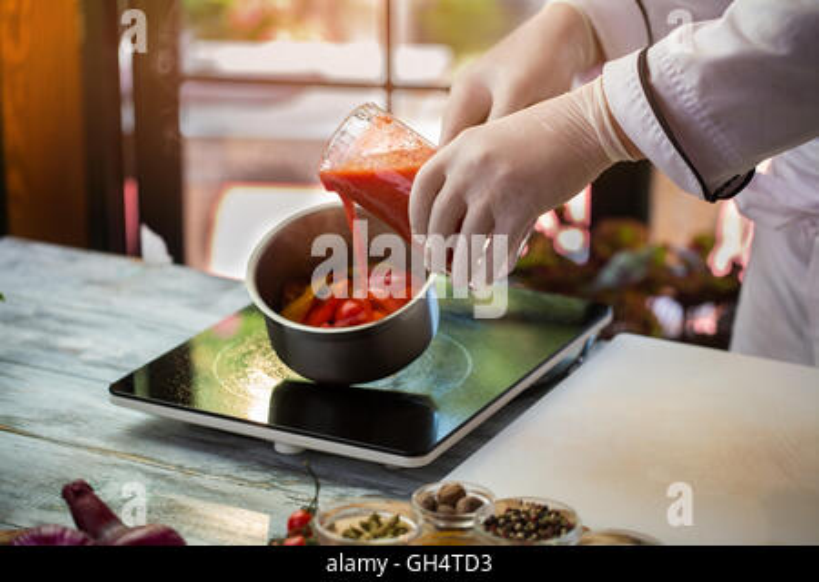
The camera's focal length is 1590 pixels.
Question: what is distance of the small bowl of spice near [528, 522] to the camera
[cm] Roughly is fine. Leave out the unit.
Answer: 103

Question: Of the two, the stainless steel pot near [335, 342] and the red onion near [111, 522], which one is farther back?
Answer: stainless steel pot

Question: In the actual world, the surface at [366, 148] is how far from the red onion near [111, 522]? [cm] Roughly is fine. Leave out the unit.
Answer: 34

